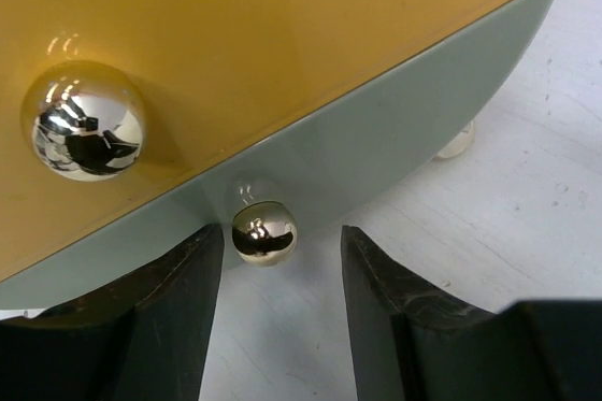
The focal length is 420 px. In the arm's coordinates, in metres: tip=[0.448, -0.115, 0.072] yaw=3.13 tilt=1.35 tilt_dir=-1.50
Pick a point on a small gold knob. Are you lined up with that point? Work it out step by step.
Small gold knob: at (262, 232)
Where the gripper would land if it went straight down: (279, 235)
Offset right in the picture ≈ 0.001 m
Offset up in the picture ≈ -0.006 m
Picture right, in the arm's axes = (cos(yaw), sin(yaw)) = (cos(3.13), sin(3.13)) = (-1.000, 0.012)
Picture up, in the arm's axes = (-sin(yaw), cos(yaw)) = (-0.012, -1.000)
Move = offset right × picture right + offset up × picture up = 0.001 × (-1.000, 0.012) + (-0.006) × (-0.012, -1.000) = (-0.001, 0.006) m
Target = tip + move = (0.448, -0.115) + (-0.001, 0.006) = (0.447, -0.109) m
Length of the move = √((-0.001)² + 0.006²) = 0.006 m
Lined up (within 0.02 m)? 0.006 < 0.02, so yes
